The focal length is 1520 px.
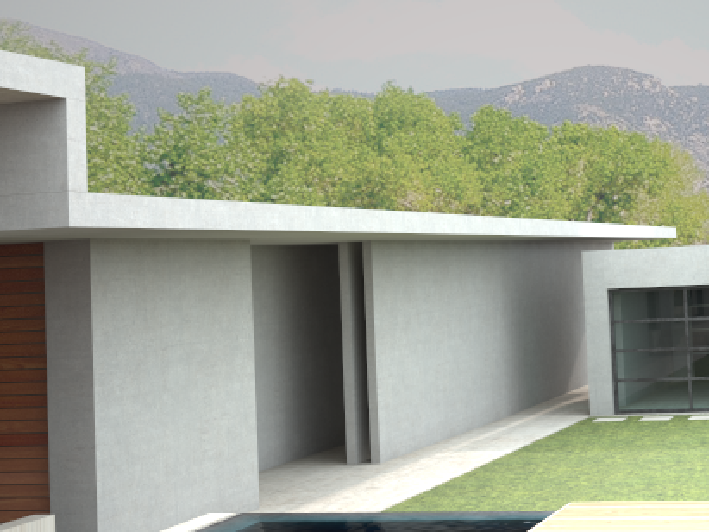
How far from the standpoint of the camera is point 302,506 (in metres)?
17.2

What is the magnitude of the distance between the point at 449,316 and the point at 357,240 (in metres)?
3.41

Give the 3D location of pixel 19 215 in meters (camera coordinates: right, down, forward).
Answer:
(-2.37, -0.38, 11.32)

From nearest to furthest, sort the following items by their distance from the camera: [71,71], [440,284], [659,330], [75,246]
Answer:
[71,71] < [75,246] < [440,284] < [659,330]

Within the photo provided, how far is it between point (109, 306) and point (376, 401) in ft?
22.6

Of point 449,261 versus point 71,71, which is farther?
point 449,261

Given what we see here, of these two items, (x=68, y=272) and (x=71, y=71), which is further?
(x=68, y=272)

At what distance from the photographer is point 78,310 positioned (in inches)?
564

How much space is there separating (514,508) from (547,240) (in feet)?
44.9

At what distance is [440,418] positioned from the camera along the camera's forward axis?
23194 mm

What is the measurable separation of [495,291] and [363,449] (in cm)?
587

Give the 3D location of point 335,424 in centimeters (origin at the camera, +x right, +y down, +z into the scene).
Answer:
(-25, 234, 2324)

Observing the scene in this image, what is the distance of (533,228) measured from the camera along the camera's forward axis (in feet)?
75.3

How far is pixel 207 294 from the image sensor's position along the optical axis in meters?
16.4

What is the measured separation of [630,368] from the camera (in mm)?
25661

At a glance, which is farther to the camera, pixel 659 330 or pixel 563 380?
pixel 563 380

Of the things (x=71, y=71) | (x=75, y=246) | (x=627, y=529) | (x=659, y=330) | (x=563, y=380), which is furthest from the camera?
(x=563, y=380)

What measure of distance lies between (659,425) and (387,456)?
5.03 meters

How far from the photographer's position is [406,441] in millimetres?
21755

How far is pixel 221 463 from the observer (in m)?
16.5

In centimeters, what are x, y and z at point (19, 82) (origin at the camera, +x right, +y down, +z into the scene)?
(-225, -126, 1065)

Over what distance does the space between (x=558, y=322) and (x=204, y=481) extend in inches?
591

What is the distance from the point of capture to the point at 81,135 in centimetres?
1136
